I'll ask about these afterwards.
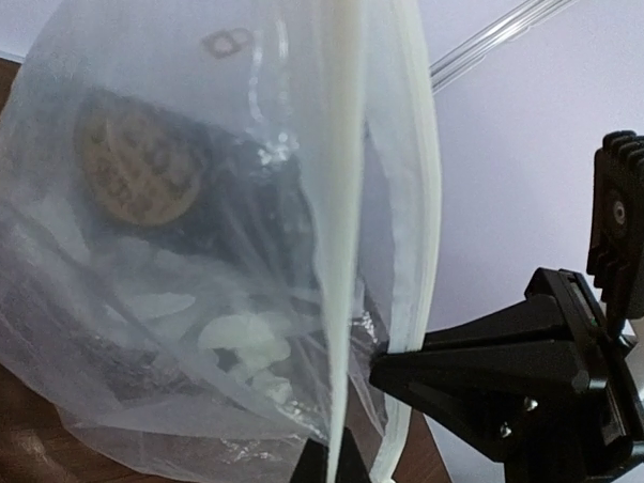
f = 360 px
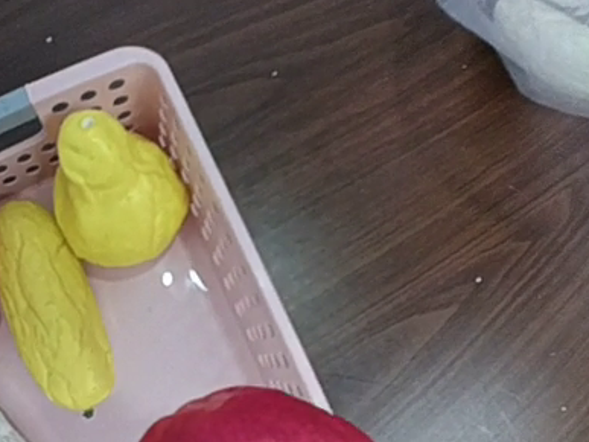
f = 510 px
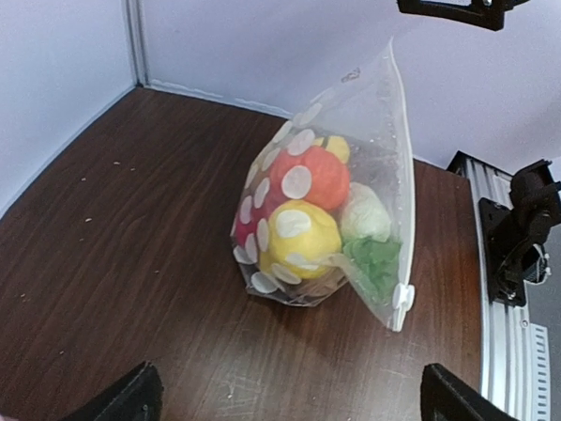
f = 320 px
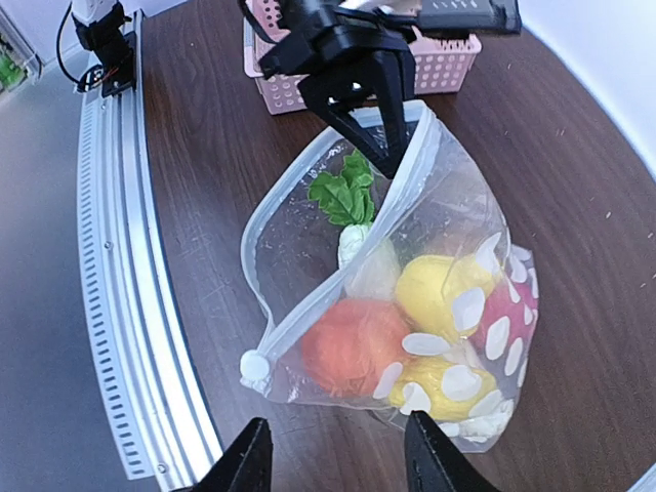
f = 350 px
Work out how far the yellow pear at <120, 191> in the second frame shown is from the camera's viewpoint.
22.3 cm.

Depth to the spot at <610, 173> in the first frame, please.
8.6 cm.

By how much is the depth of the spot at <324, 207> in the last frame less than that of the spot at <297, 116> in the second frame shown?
6.6 cm.

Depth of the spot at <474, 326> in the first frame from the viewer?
13.1 cm.

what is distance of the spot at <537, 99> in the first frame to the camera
51.2 cm.

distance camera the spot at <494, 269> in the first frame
52.9 cm.

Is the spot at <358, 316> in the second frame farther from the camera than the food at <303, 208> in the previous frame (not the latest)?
Yes.

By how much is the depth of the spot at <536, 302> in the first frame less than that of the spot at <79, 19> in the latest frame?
24.1 cm.

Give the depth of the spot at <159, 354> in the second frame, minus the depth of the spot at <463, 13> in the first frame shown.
-22.6 cm.

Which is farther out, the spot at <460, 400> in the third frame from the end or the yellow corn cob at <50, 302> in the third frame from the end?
The spot at <460, 400> in the third frame from the end.

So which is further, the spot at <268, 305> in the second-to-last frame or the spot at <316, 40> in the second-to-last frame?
The spot at <316, 40> in the second-to-last frame.

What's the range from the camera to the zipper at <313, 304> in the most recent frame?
15.2 cm.

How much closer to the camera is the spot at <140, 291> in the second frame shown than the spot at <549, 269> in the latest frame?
6.8 cm.

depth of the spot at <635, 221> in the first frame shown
7.3 cm.

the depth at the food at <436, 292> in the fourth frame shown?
19.0 cm.

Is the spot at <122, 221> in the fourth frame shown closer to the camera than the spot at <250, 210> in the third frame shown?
No.

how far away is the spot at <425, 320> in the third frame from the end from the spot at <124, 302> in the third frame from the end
18.4 cm.

